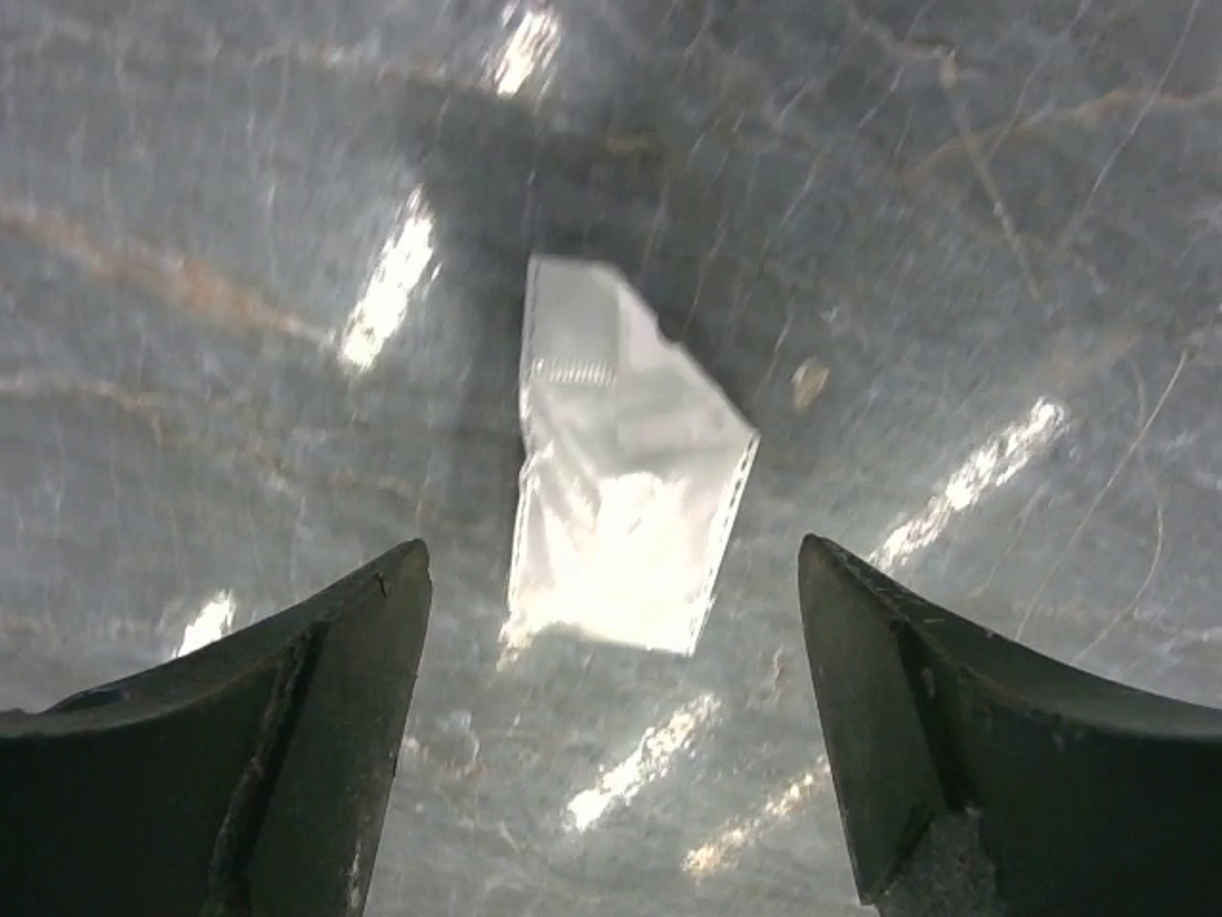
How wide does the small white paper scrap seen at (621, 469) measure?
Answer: About 47 millimetres.
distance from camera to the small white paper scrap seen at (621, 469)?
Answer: About 156 millimetres.
